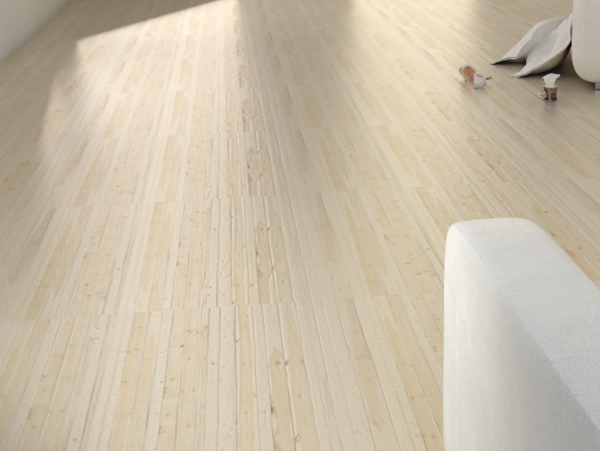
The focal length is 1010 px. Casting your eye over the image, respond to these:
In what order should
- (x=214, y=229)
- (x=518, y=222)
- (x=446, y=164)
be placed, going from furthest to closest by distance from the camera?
(x=446, y=164)
(x=214, y=229)
(x=518, y=222)

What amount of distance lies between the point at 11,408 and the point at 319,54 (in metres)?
4.14

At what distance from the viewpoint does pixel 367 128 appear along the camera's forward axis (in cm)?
433

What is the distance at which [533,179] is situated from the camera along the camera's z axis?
141 inches

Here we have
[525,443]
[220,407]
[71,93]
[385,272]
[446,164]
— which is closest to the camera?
[525,443]

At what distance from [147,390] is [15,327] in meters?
0.51

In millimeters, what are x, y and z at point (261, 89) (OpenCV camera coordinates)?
(-198, -696, 5140)

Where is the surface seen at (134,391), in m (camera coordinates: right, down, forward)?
(-0.36, 0.36, 2.26)

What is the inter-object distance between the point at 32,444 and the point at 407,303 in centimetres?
101

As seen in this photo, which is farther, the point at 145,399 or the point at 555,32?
the point at 555,32

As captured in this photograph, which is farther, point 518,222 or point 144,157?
point 144,157

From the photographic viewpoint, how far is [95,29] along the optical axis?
723cm

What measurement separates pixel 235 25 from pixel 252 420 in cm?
542

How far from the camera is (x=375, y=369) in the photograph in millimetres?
2303

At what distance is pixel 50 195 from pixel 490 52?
10.5 feet

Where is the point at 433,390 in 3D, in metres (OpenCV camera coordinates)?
(0.29, 0.35, 2.21)

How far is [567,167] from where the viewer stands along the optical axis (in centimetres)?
369

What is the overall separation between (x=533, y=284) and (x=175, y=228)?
2.05 m

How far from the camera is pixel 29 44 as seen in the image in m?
6.65

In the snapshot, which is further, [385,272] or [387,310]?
[385,272]

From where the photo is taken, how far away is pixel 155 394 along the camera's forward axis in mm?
2238

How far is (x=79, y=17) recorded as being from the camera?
7.80m

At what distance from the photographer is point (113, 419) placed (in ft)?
7.05
